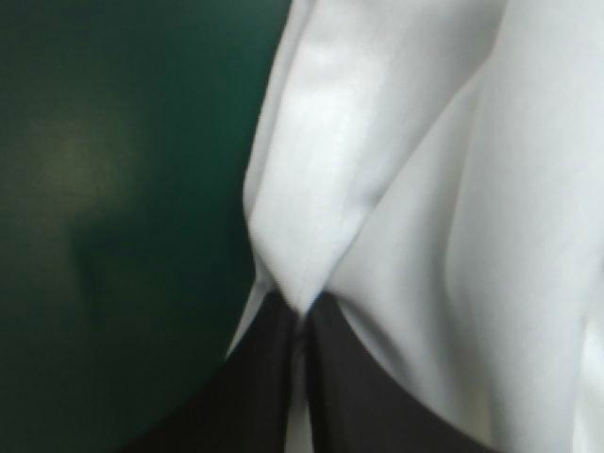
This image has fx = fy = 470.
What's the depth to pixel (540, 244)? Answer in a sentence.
I'd say 0.102 metres.

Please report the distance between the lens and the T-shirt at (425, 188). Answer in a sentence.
I'd estimate 0.110 metres.

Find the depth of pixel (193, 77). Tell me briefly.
Somewhere near 0.096 metres.

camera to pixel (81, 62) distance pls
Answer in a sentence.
I'd say 0.094 metres.

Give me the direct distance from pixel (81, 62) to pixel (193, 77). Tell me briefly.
Around 0.022 metres.

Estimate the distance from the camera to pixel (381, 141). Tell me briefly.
Maybe 0.109 metres.

